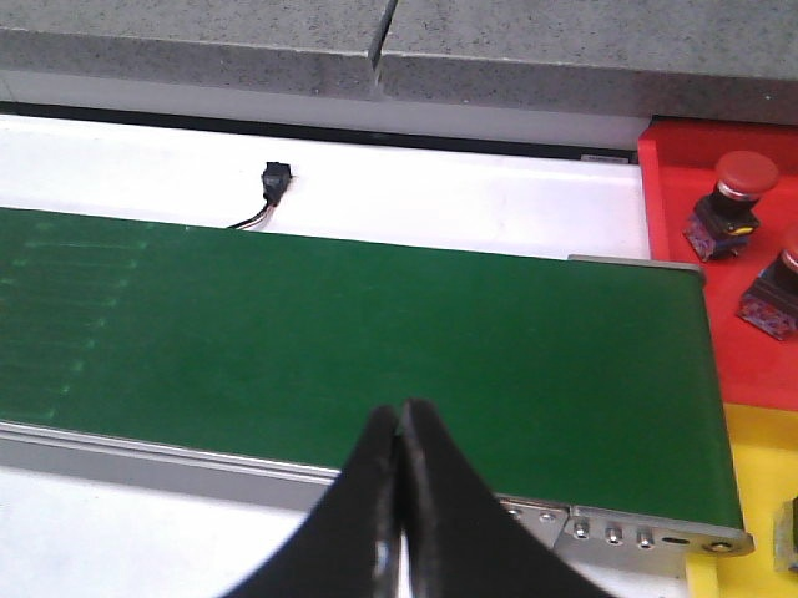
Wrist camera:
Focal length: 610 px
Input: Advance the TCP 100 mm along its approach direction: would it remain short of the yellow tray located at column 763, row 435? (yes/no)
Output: yes
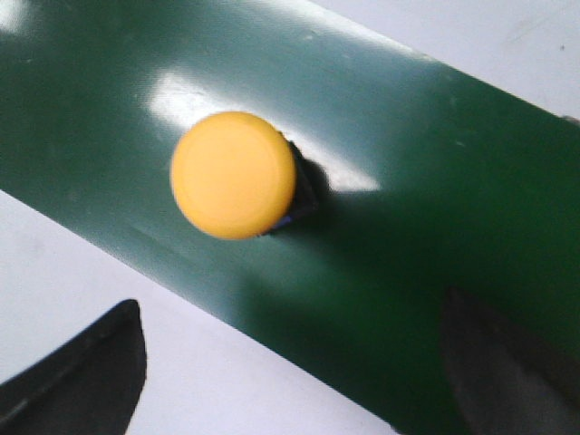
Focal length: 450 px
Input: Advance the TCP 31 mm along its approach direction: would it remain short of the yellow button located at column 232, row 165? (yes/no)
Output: no
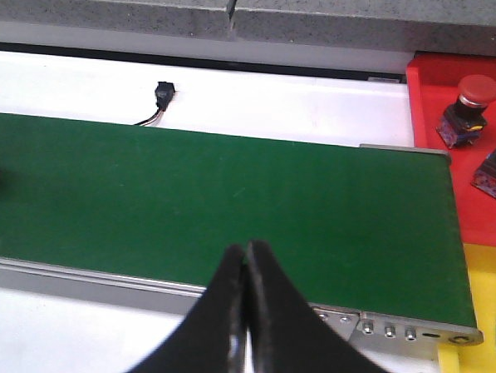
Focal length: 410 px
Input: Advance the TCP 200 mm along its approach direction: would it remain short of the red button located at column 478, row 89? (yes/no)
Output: yes
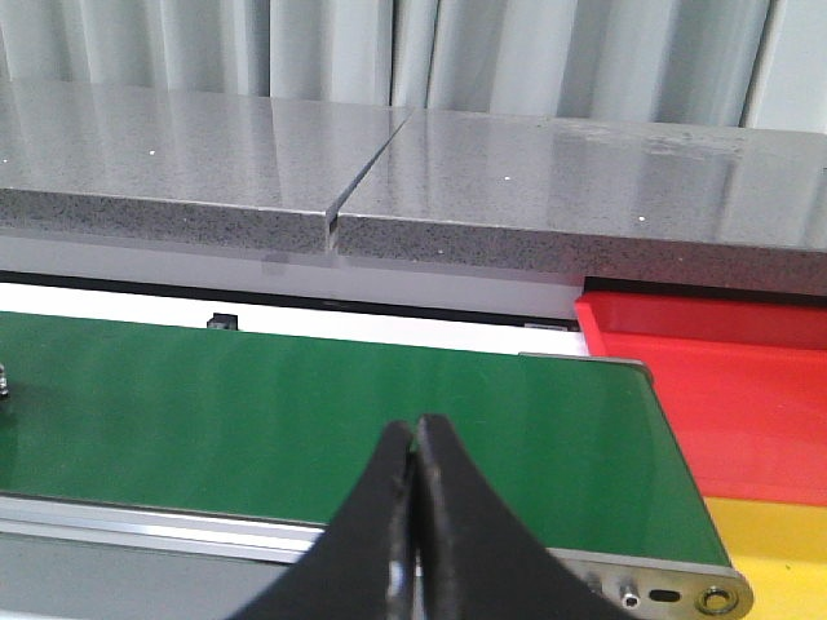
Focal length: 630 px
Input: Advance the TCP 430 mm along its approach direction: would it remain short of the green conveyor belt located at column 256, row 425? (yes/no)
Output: no
